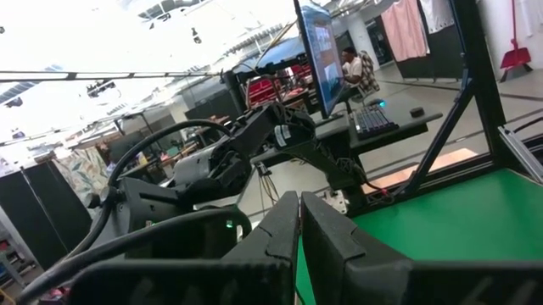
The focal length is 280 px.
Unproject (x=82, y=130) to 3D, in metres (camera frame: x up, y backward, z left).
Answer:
(0.465, -5.026, 3.531)

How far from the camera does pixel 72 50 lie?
3.423 metres

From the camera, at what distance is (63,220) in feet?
15.727

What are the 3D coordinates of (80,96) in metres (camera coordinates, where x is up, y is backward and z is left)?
(1.065, -4.899, 3.490)

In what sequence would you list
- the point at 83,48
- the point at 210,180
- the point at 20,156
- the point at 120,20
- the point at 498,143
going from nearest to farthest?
the point at 210,180 < the point at 498,143 < the point at 83,48 < the point at 120,20 < the point at 20,156

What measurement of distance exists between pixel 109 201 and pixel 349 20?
236.14 inches

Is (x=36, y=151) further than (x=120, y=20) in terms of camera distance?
Yes

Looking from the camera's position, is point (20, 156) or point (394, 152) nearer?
point (394, 152)

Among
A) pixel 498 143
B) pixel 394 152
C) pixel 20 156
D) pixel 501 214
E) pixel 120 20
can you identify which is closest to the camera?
pixel 501 214

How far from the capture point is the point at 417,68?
541.8 centimetres

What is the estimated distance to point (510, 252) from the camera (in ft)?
1.466

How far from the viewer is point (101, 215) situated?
0.224 meters

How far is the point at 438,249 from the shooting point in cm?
51.7

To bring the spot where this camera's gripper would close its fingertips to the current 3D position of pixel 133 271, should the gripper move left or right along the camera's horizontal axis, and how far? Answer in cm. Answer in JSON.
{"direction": "left", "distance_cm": 2.8}

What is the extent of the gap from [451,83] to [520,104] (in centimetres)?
207.8

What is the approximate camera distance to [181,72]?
519.3cm

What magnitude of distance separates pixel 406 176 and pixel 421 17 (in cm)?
533.2

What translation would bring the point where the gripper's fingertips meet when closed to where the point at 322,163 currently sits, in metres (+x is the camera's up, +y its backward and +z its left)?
(0.000, -0.495, -0.097)

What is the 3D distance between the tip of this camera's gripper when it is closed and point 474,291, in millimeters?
75

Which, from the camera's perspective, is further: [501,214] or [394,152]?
[394,152]

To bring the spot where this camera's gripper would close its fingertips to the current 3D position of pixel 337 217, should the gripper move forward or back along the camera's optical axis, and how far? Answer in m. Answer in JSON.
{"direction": "back", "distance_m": 0.029}

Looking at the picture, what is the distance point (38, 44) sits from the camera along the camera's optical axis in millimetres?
3163

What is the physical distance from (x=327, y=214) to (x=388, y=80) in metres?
6.434

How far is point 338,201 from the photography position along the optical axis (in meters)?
0.820

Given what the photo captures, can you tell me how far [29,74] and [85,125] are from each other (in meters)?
2.304

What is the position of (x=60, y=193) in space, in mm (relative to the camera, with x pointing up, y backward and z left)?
(-694, -4902, 3847)

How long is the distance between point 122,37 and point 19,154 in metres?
2.804
